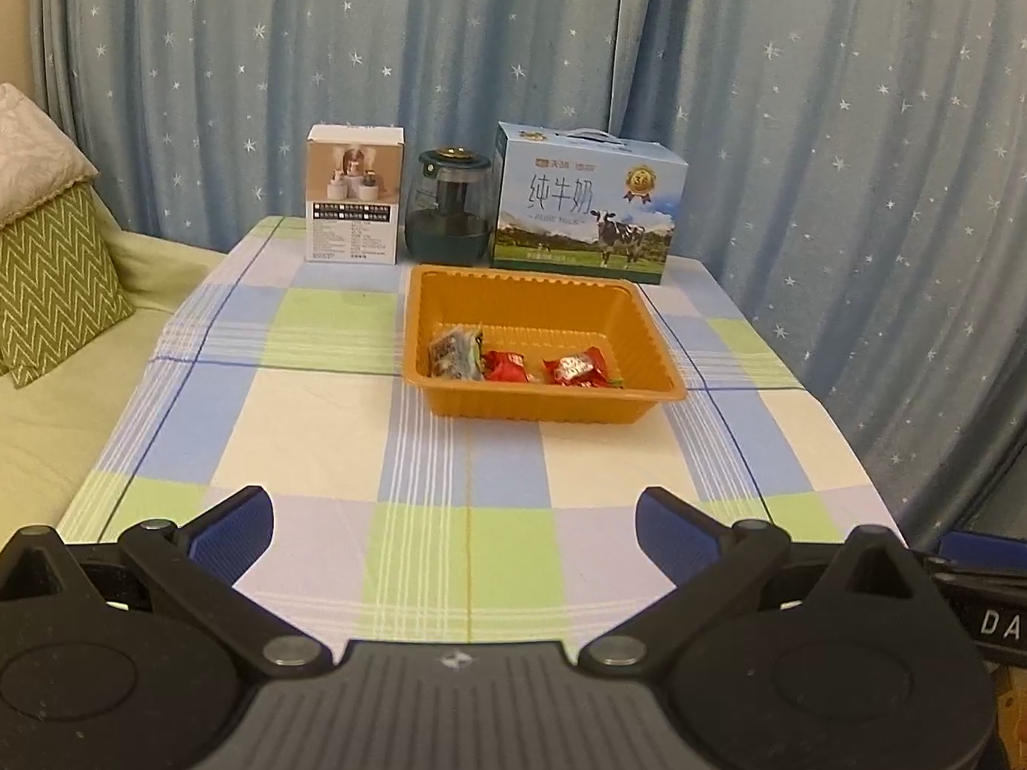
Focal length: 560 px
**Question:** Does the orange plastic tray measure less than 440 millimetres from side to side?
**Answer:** yep

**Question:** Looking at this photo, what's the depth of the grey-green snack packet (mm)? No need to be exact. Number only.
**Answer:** 568

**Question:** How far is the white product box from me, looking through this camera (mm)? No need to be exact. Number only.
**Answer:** 754

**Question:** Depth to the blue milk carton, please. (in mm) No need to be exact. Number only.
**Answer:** 776

